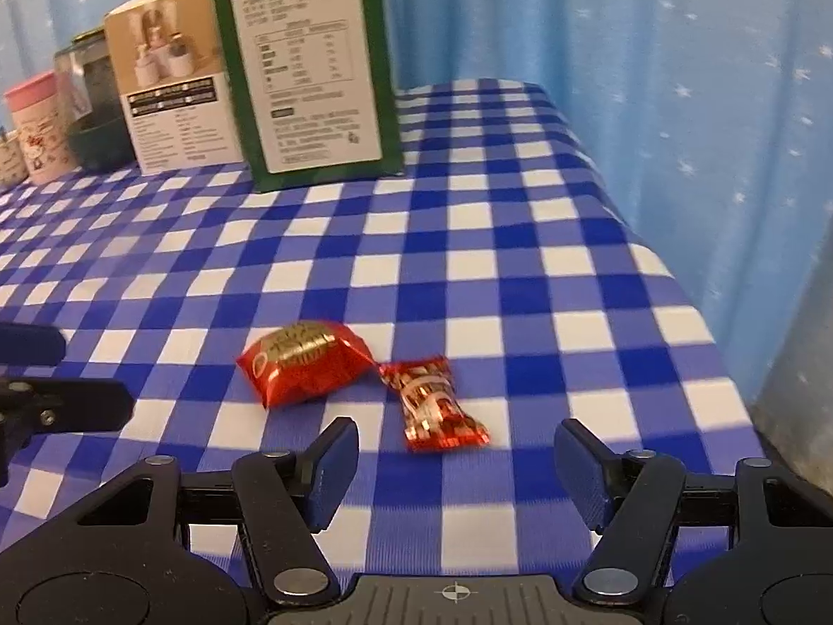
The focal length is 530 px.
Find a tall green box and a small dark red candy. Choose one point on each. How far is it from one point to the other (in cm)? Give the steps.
Tall green box: pixel (297, 0), depth ≈ 31.9 cm
Small dark red candy: pixel (301, 360), depth ≈ 22.8 cm
Offset across the image ≈ 24.4 cm
Depth offset = 31.9 − 22.8 = 9.1 cm
Straight-line distance = √(offset across the image² + depth offset²) = √(24.4² + 9.1²) = 26.0 cm
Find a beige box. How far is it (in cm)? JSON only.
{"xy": [164, 44], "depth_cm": 40.0}
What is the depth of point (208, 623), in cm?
4.6
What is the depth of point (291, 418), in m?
0.235
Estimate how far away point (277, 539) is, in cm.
6.5
